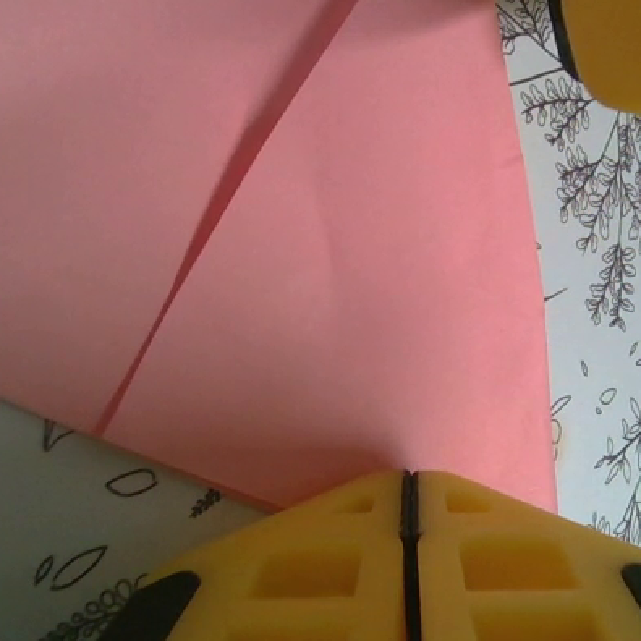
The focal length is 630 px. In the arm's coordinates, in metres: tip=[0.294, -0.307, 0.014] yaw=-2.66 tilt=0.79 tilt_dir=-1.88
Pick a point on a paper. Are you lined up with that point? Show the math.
Paper: at (196, 172)
Going straight down, the gripper lands at: (394, 495)
Offset right in the image ≈ -0.031 m
Offset up in the image ≈ 0.047 m
Image right, in the arm's axes = (cos(yaw), sin(yaw)) = (cos(-2.66), sin(-2.66)) = (-0.886, -0.463)
Image up, in the arm's axes = (-sin(yaw), cos(yaw)) = (0.463, -0.886)
Move = offset right × image right + offset up × image up = -0.031 × (-0.886, -0.463) + 0.047 × (0.463, -0.886) = (0.049, -0.027) m
Target = tip + move = (0.294, -0.307) + (0.049, -0.027) = (0.343, -0.334) m
Length of the move = √(0.049² + (-0.027)²) = 0.056 m
Lined up (within 0.02 m)? 0.056 ≥ 0.02, so no
